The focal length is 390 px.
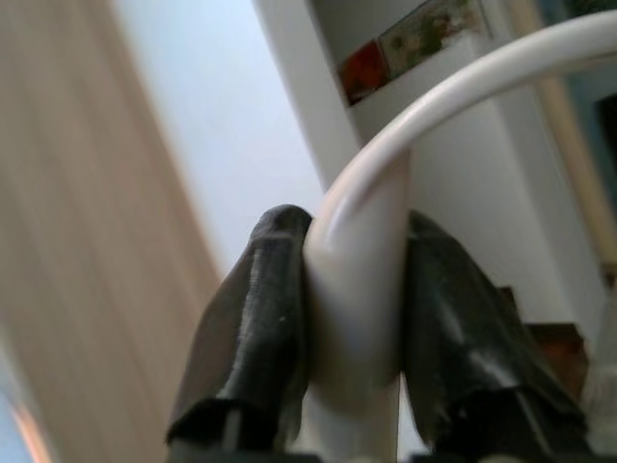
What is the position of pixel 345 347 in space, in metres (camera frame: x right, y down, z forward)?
(0.007, 0.022, 0.070)

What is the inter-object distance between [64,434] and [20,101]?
0.663 meters

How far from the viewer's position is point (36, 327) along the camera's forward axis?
0.788 m

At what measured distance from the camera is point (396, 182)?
63 mm

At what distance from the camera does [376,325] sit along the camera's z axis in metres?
0.069

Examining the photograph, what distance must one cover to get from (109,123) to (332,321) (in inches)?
36.74

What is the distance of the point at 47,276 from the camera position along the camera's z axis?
789 mm

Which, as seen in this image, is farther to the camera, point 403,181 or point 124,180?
point 124,180

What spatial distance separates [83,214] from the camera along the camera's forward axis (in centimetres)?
82.4

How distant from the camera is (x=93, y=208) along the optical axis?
833 mm

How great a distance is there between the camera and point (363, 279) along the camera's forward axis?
0.066 metres

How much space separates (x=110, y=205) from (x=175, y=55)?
0.351 m

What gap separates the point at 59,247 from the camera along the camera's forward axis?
31.39 inches

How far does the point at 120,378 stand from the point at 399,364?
92.8cm

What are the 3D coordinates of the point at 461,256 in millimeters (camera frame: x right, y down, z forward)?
(26, 5, 66)

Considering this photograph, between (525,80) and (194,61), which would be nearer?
(525,80)

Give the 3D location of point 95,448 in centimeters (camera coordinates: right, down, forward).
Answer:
(-43.2, 45.2, 79.0)

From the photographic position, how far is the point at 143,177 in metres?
0.891

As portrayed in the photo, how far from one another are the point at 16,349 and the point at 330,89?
81.1cm

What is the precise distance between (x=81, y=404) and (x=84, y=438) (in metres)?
0.065
